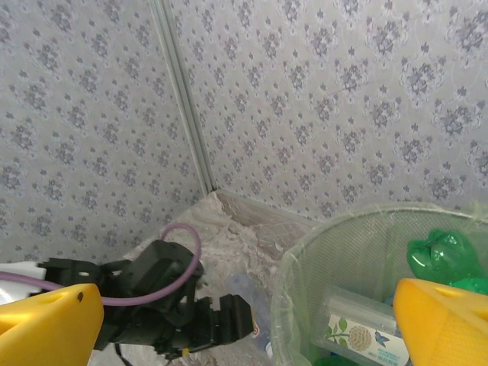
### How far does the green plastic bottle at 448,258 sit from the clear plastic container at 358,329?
0.111 m.

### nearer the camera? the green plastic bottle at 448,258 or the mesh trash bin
The green plastic bottle.

